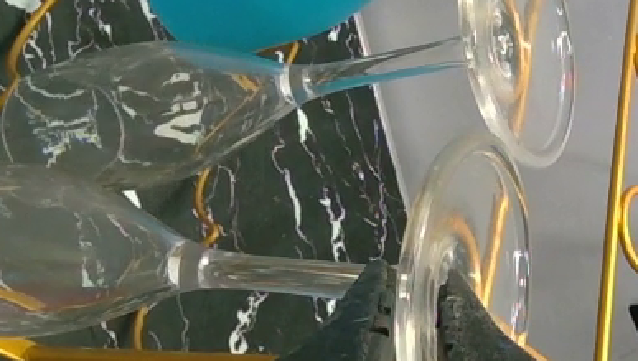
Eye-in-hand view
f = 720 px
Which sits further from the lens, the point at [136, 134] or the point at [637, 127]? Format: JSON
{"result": "point at [637, 127]"}
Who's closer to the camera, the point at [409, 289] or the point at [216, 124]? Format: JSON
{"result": "point at [409, 289]"}
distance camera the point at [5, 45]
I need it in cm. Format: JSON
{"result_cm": 44.4}
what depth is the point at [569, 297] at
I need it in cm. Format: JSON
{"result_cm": 67.0}
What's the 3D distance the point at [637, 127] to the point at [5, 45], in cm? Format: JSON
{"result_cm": 47.5}
